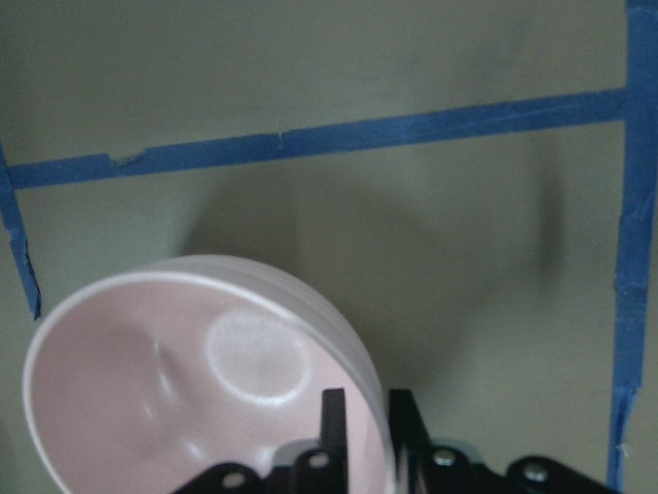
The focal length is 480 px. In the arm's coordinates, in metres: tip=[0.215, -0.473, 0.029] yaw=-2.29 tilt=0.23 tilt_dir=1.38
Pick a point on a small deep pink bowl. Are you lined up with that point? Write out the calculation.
Small deep pink bowl: at (181, 365)
Spot straight below the gripper: (366, 420)
Error right in the picture ≈ -0.076 m
Error up in the picture ≈ 0.006 m
Picture right, in the arm's axes = (cos(yaw), sin(yaw)) = (cos(-2.29), sin(-2.29)) = (-0.659, -0.752)
Picture up, in the arm's axes = (-sin(yaw), cos(yaw)) = (0.752, -0.659)
Move = error right * picture right + error up * picture up = -0.076 * (-0.659, -0.752) + 0.006 * (0.752, -0.659) = (0.055, 0.053) m
Goal = tip + move = (0.215, -0.473) + (0.055, 0.053) = (0.270, -0.420) m
Length of the move = sqrt(0.055^2 + 0.053^2) = 0.076 m
Lined up (within 0.02 m)? 0.076 >= 0.02, so no
